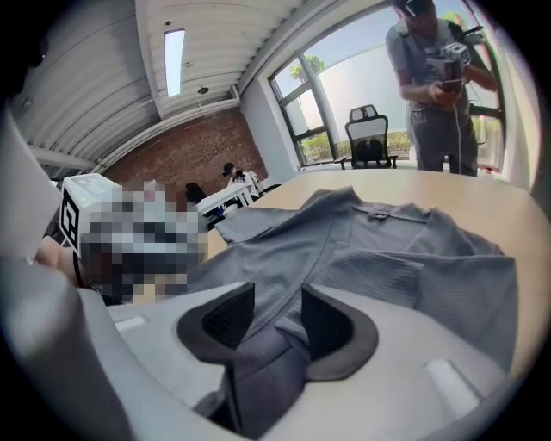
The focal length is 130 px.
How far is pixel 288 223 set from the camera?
28.2cm

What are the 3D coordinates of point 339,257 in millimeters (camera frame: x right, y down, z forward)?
(91, 54, 174)

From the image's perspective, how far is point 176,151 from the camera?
226.1 centimetres

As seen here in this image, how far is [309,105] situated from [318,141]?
0.71 m

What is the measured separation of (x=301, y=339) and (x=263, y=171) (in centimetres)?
381.6

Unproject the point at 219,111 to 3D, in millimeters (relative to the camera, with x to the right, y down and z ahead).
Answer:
(-1424, -2731, 2523)

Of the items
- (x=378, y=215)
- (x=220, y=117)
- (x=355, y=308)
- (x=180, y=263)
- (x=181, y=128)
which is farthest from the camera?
(x=220, y=117)

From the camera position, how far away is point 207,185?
9.331 ft

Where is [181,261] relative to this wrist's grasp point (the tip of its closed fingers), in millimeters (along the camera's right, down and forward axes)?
(-90, -12, 4)

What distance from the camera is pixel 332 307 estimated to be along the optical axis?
62mm

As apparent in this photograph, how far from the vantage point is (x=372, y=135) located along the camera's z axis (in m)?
1.12

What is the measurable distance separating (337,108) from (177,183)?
3461 millimetres

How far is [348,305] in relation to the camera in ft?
0.20

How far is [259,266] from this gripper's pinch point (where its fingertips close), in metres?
0.12

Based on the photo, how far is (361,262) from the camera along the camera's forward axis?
0.15 m

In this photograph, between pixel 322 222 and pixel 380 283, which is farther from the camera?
pixel 322 222

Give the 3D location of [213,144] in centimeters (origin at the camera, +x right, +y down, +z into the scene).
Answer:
(-153.7, -184.0, 267.8)

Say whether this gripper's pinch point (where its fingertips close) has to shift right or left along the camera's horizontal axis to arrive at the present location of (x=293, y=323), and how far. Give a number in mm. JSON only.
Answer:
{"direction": "right", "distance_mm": 25}

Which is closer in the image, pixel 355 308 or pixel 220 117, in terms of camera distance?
pixel 355 308

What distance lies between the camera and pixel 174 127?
2079 mm

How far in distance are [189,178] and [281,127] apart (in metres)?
2.35

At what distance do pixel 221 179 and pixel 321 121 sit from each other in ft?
8.32

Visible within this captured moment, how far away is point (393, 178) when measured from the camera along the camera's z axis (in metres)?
0.30

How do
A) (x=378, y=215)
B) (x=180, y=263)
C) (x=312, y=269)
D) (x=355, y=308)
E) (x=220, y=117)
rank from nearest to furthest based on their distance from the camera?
1. (x=355, y=308)
2. (x=180, y=263)
3. (x=312, y=269)
4. (x=378, y=215)
5. (x=220, y=117)

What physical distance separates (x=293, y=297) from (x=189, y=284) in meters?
0.23

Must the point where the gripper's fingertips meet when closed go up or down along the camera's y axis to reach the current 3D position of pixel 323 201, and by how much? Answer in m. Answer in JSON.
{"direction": "up", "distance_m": 0.094}

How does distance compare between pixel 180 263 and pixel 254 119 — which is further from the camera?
pixel 254 119
